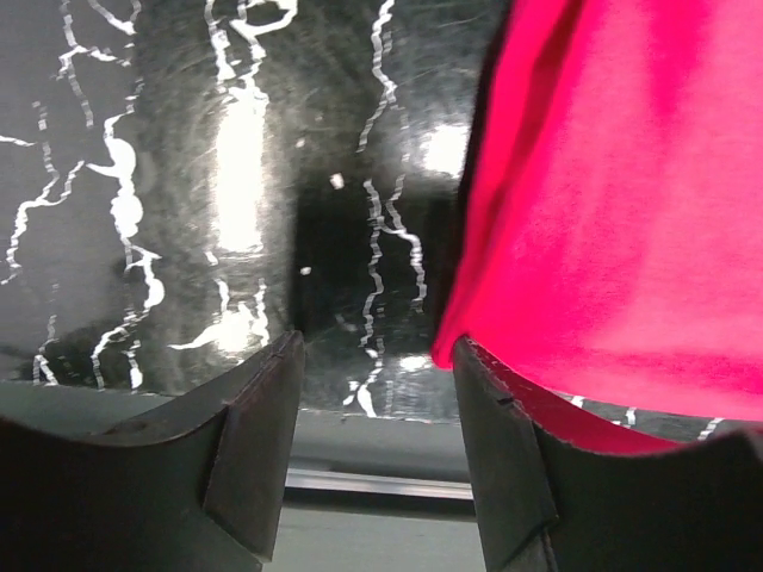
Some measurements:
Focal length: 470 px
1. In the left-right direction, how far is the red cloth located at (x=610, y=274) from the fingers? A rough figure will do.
right 7 centimeters
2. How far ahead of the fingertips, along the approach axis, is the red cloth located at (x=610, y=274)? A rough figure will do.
2 centimeters
